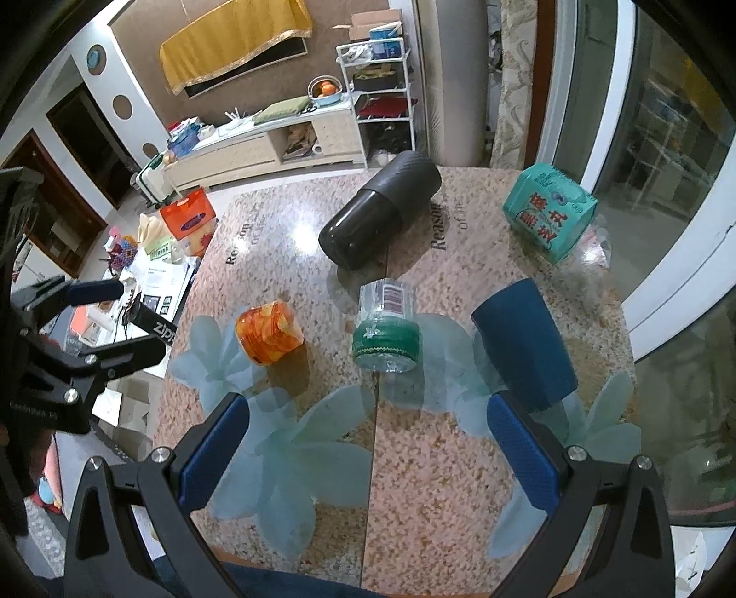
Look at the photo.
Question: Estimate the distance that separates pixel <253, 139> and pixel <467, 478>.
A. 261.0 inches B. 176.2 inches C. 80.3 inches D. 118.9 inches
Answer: C.

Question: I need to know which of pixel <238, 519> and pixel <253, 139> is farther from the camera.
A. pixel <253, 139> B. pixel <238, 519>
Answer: A.

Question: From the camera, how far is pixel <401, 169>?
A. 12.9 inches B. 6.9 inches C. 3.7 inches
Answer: A.

